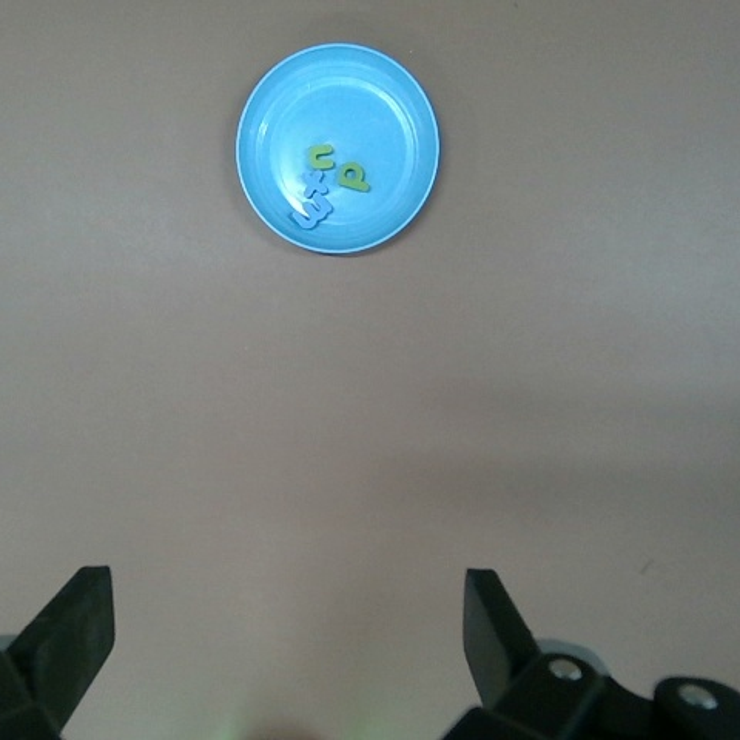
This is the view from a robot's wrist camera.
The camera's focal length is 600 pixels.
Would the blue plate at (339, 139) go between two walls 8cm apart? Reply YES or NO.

NO.

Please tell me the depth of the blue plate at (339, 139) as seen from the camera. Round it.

0.60m.

